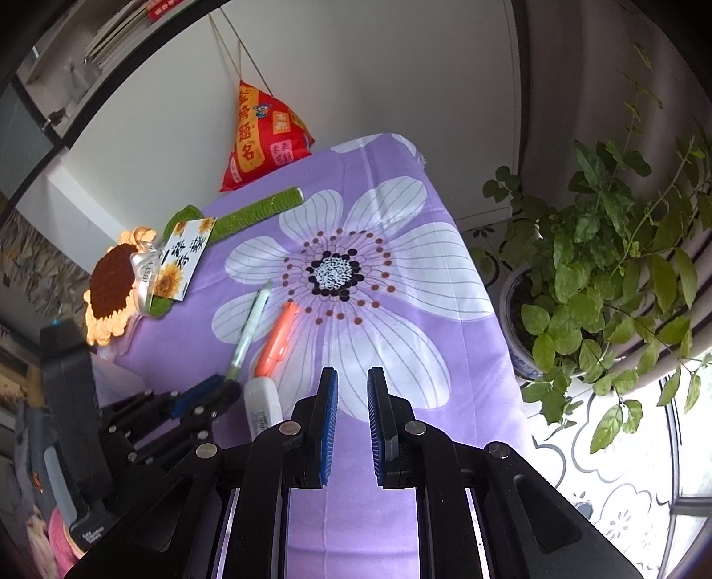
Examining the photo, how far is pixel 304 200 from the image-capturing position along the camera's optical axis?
0.294 meters

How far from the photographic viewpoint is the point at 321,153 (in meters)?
0.334

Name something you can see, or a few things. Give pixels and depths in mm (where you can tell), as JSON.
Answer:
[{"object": "green stem", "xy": [258, 209], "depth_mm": 288}, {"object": "potted plant", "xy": [601, 276]}, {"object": "crochet sunflower", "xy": [111, 294]}, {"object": "card", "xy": [183, 262], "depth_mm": 280}, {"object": "red hanging pouch", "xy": [263, 133], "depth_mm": 351}]

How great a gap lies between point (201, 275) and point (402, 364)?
0.258m

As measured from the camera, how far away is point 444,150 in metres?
0.560

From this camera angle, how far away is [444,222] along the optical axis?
8.69 inches

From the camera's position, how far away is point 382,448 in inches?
2.95

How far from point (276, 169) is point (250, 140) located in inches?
2.76

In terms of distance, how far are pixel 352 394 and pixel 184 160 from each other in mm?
611

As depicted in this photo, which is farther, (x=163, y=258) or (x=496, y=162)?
(x=496, y=162)

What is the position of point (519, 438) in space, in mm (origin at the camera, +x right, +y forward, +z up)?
(102, 131, -82)

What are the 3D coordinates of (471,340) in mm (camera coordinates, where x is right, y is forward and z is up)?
(79, 170, -24)

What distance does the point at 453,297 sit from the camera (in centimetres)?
18.9

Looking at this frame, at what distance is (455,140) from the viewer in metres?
0.537

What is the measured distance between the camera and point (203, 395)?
0.604 ft

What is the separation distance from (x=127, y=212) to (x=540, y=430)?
120.9cm

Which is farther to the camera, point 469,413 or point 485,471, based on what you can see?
point 469,413

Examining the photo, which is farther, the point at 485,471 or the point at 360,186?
the point at 360,186
